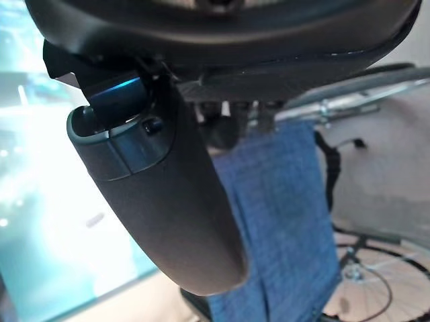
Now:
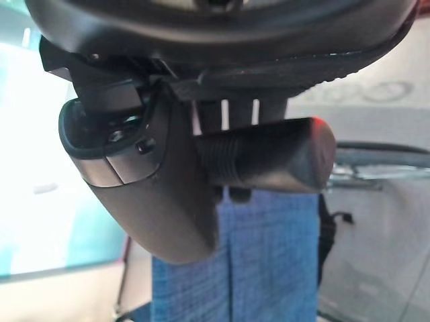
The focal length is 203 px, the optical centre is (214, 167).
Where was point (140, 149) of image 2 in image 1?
moved
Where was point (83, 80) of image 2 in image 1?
on the gripper
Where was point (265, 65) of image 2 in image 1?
on the gripper
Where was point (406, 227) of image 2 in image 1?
[413, 131]
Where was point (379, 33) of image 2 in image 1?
on the gripper
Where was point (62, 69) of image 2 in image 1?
on the gripper
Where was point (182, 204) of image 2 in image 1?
on the gripper
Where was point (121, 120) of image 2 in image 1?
on the gripper
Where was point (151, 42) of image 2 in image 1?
on the gripper
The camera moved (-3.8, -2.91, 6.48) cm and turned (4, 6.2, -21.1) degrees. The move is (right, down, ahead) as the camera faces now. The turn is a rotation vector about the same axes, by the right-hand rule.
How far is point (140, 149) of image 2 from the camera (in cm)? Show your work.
Match in image 1: it moved, so can't triangulate
Depth by eye ≈ 6.1 cm
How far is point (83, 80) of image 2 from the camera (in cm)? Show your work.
Match in image 1: it moves with the camera, so can't triangulate
Depth by eye ≈ 5.8 cm
